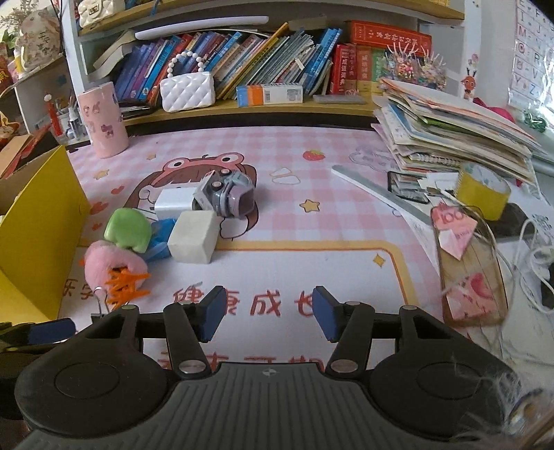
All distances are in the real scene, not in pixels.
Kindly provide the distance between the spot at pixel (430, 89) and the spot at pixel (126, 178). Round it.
About 62 cm.

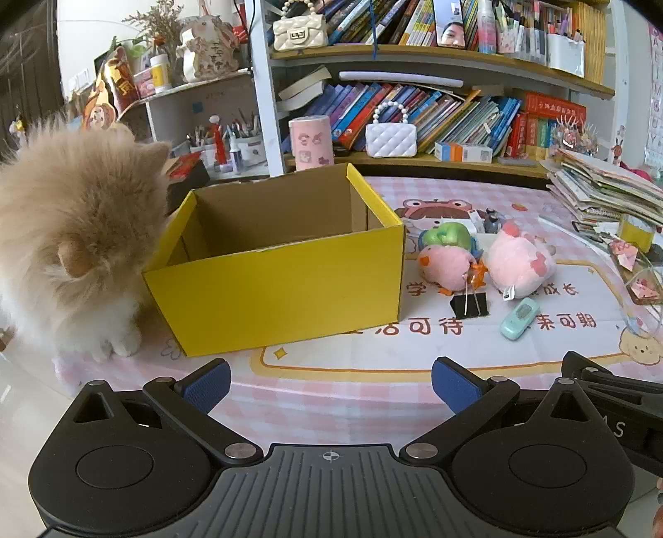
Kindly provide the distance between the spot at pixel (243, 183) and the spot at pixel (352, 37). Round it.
About 52 cm.

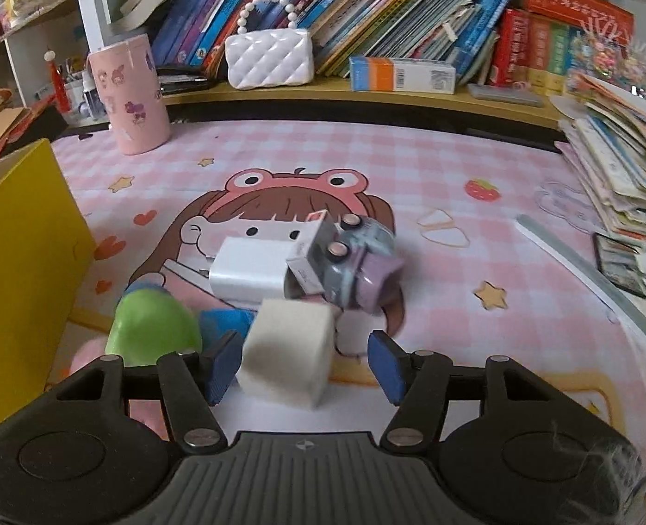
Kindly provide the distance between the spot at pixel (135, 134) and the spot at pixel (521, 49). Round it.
About 60 cm.

